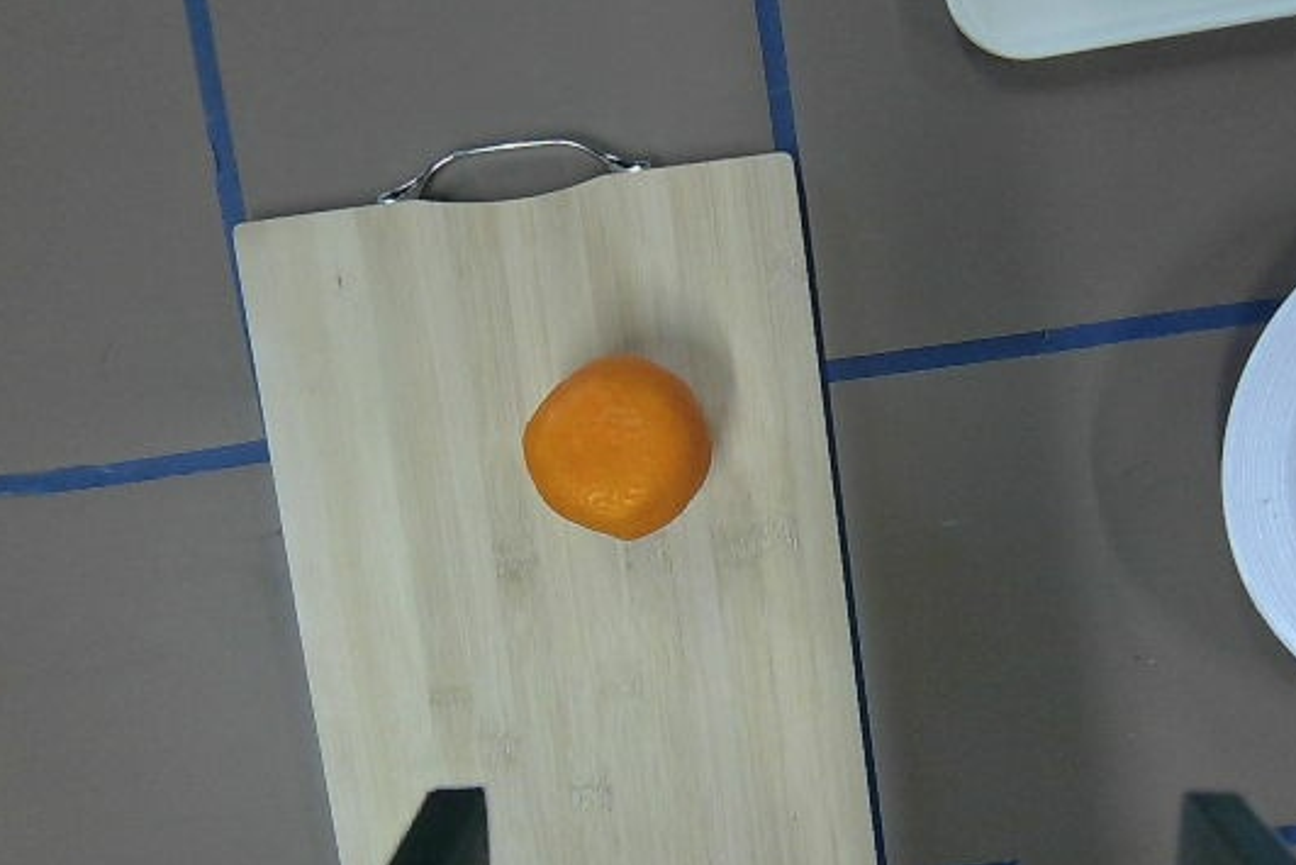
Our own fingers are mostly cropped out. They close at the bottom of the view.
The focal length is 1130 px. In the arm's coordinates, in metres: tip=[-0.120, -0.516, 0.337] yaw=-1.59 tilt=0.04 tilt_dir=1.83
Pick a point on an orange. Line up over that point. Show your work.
Orange: pixel (615, 447)
Spot straight below the gripper: (795, 467)
Error right in the picture ≈ -0.069 m
Error up in the picture ≈ 0.018 m
Picture right, in the arm's axes = (cos(yaw), sin(yaw)) = (cos(-1.59), sin(-1.59)) = (-0.019, -1.000)
Picture up, in the arm's axes = (-sin(yaw), cos(yaw)) = (1.000, -0.019)
Move = error right × picture right + error up × picture up = -0.069 × (-0.019, -1.000) + 0.018 × (1.000, -0.019) = (0.019, 0.069) m
Goal = tip + move = (-0.120, -0.516) + (0.019, 0.069) = (-0.101, -0.447) m
Distance to move = √(0.019² + 0.069²) = 0.072 m
Lined up already (within 0.02 m)? 0.072 ≥ 0.02, so no
